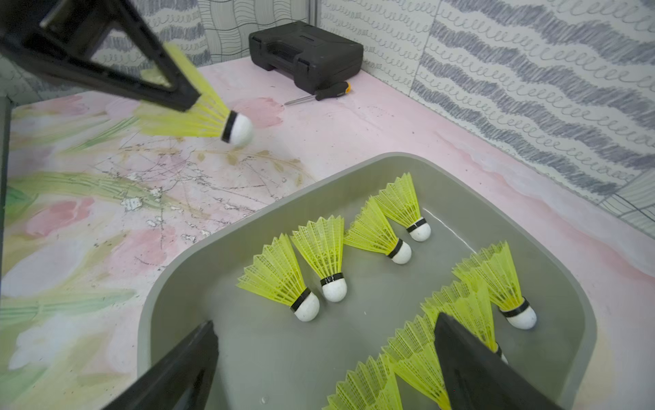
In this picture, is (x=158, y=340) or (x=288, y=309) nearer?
(x=158, y=340)

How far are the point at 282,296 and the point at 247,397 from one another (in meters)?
0.080

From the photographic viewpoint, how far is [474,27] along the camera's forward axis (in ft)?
1.412

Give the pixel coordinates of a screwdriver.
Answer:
(319, 96)

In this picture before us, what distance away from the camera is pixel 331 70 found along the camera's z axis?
51.2 cm

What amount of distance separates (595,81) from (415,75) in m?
0.306

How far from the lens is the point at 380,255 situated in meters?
0.287

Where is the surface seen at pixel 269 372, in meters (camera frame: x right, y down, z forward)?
(-0.050, 0.146, 0.207)

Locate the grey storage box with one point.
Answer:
[247, 215]

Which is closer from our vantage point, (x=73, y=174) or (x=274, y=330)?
(x=274, y=330)

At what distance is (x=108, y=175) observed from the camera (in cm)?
33.6

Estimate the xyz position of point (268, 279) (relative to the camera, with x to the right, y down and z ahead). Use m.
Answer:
(-0.052, 0.070, 0.216)

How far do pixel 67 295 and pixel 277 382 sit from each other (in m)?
0.233

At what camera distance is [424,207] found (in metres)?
0.331

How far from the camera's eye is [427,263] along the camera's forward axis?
284 millimetres

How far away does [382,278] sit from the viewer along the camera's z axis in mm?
269

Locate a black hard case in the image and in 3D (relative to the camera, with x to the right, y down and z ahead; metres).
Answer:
(304,52), at (-0.044, -0.306, 0.510)

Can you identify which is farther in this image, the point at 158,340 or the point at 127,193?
the point at 127,193

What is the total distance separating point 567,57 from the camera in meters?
0.355

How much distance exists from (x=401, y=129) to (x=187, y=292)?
43.7 cm
